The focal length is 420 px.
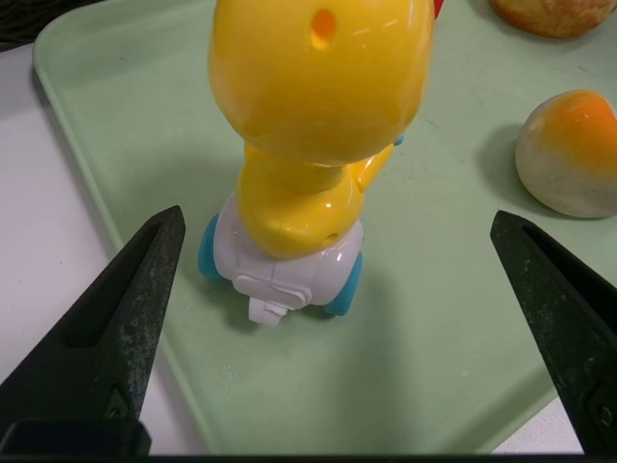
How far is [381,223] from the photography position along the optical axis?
0.585ft

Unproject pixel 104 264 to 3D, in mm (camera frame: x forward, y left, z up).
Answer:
(161, 80, -13)

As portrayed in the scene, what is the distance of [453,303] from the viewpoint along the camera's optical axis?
163mm

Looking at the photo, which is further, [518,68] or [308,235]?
[518,68]

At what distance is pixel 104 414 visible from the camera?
7.0 cm

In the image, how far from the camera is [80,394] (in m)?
0.065

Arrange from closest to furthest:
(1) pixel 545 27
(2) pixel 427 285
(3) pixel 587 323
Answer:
(3) pixel 587 323 → (2) pixel 427 285 → (1) pixel 545 27

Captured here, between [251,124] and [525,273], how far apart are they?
78 millimetres

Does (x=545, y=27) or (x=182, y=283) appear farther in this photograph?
(x=545, y=27)

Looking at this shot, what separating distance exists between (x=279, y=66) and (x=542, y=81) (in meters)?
0.218

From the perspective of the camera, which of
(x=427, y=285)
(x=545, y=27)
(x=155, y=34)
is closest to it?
(x=427, y=285)

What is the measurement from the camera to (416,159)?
0.197 meters

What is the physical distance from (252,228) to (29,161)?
12.6cm

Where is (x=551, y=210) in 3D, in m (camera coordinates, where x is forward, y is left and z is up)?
(0.189, -0.111, 0.010)

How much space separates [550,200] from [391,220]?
0.070 m

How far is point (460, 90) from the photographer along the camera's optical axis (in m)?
0.223

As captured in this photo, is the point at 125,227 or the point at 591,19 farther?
the point at 591,19

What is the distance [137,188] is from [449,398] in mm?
149

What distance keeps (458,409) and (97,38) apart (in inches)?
9.68

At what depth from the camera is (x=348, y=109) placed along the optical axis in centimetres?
7.5

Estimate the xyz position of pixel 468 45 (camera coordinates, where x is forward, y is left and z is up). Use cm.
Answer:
(24.3, -9.4, 10.9)

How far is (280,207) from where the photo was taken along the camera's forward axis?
0.117m

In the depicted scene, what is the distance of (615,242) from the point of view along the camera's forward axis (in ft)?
0.603
